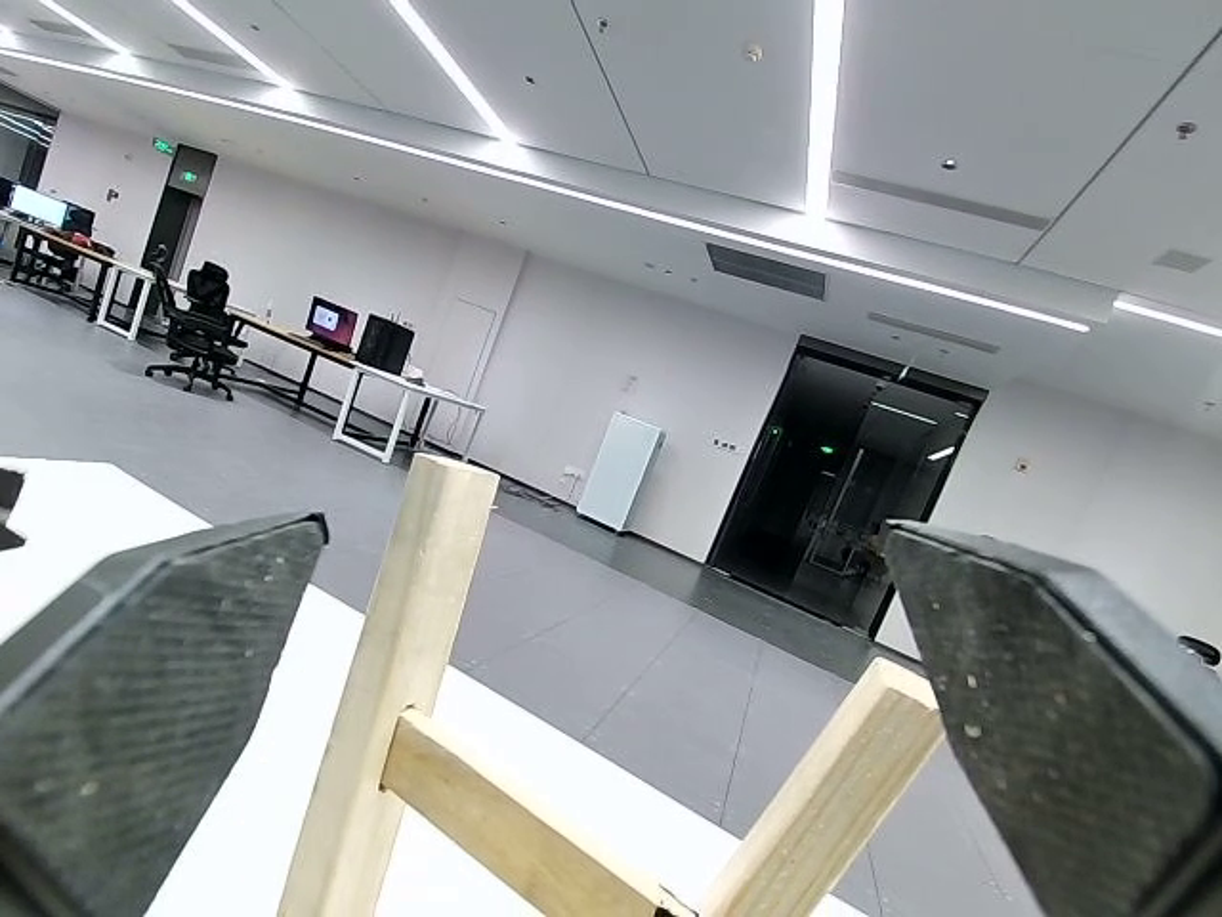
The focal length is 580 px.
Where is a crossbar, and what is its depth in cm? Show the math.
Pixel: (501, 816)
Endpoints: (487, 870), (535, 801)
Size in the image = sqrt((535 - 487)^2 + (870 - 801)^2) = 84 px
True size: about 2.8 cm
Depth = focal length * true size / size in the image = 580 * 2.8 / 84 = 19.3 cm
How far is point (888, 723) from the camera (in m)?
0.154
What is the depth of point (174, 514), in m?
0.647
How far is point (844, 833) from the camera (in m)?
0.154
